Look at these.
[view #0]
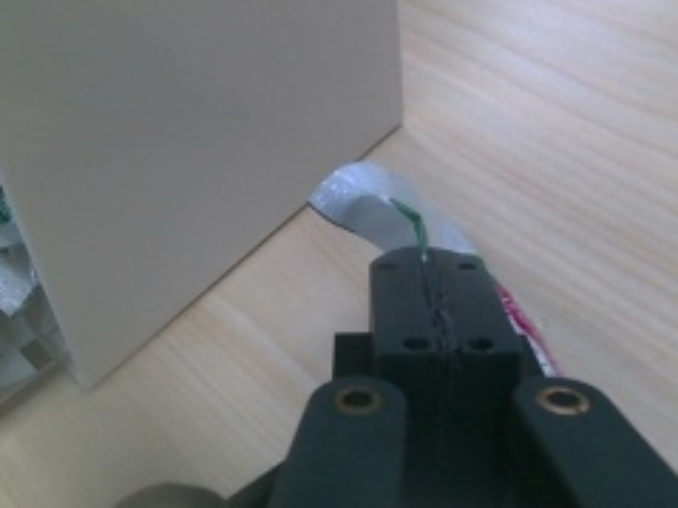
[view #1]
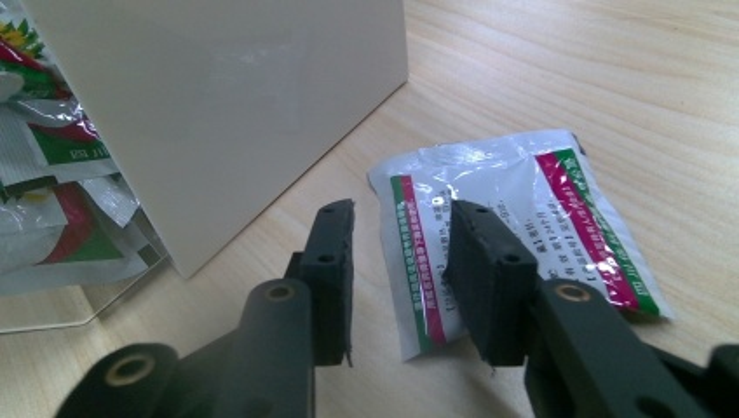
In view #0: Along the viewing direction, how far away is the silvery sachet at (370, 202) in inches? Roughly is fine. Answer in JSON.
{"result_in": 6}
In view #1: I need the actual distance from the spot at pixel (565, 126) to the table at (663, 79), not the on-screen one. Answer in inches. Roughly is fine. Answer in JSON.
{"result_in": 2}
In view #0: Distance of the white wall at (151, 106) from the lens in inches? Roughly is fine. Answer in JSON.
{"result_in": 5}
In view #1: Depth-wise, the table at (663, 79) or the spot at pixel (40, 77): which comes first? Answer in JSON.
{"result": "spot at pixel (40, 77)"}
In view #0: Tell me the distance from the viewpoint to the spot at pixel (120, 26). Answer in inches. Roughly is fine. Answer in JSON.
{"result_in": 5}
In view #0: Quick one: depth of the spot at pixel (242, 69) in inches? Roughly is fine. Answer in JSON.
{"result_in": 6}
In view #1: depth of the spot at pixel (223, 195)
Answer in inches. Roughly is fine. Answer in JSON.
{"result_in": 5}
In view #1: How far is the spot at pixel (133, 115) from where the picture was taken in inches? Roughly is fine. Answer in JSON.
{"result_in": 4}
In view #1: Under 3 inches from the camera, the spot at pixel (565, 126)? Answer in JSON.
{"result": false}
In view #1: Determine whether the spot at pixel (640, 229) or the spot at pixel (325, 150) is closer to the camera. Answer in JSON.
{"result": "spot at pixel (640, 229)"}
